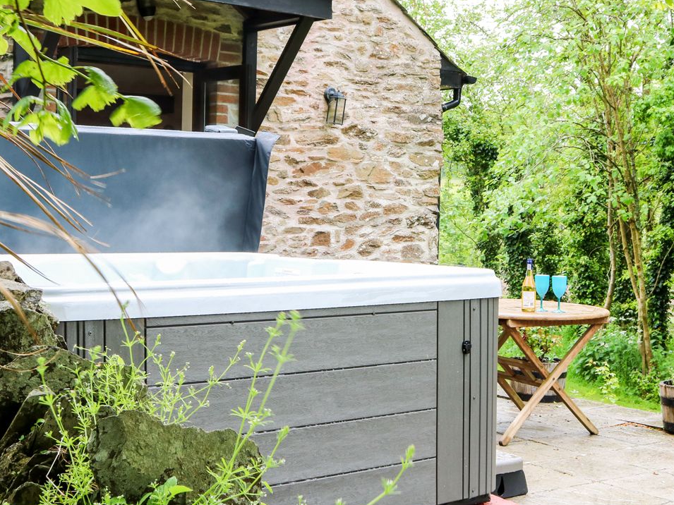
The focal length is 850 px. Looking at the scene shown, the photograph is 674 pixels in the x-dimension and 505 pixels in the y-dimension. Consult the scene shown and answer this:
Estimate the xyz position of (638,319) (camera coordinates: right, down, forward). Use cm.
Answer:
(261, 58, 728)

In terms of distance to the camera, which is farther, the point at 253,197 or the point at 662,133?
the point at 662,133

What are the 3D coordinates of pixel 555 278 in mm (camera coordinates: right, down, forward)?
(1323, 155, 5108)

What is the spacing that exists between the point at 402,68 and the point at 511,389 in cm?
251

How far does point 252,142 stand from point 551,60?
3058mm

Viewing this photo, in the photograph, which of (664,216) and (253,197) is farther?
(664,216)

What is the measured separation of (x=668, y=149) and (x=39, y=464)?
6.10 metres

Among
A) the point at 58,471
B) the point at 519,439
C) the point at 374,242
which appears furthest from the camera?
the point at 374,242

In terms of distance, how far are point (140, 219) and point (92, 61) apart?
145 centimetres

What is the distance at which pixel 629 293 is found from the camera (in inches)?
294

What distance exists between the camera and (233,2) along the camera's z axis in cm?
474

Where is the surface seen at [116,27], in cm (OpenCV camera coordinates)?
(-128, -132, 494)

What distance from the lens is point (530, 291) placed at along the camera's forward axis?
4961 mm

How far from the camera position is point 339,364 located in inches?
107

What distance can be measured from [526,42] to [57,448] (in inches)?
250

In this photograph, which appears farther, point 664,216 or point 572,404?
point 664,216

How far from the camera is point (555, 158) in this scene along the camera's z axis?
7.39 meters

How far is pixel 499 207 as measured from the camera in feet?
24.3

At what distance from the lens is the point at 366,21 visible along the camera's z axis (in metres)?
6.05

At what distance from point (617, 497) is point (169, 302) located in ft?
8.15

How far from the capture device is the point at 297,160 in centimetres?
573

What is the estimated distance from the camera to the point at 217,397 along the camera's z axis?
2.46 meters

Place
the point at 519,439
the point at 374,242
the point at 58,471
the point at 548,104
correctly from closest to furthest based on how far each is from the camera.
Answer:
the point at 58,471 → the point at 519,439 → the point at 374,242 → the point at 548,104
